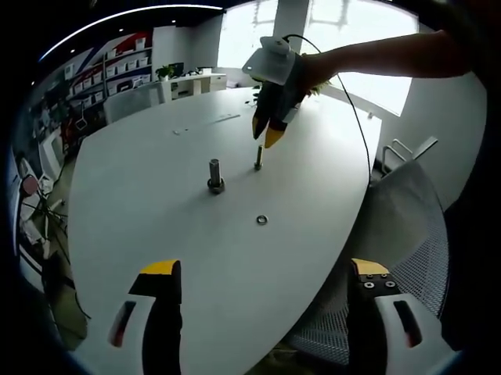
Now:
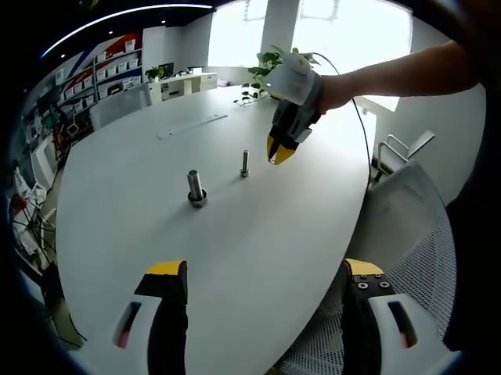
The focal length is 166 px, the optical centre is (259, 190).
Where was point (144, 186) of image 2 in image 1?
[162, 174]
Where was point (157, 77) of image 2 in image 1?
[167, 76]
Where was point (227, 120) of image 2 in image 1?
[240, 119]
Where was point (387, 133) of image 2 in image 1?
[392, 137]
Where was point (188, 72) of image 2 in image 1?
[198, 72]
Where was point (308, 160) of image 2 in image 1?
[315, 158]
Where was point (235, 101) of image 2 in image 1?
[246, 102]
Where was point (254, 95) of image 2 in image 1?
hidden
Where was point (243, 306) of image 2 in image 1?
[257, 281]
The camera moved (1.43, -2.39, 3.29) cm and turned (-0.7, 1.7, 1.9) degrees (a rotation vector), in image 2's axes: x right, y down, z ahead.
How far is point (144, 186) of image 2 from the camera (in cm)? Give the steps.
In image 1: (162, 174)
Lens distortion: too large to triangulate
Depth by eye ≈ 29.6 cm
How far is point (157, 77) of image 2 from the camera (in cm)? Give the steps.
In image 1: (167, 76)
Lens distortion: too large to triangulate
Depth by eye ≈ 209.9 cm
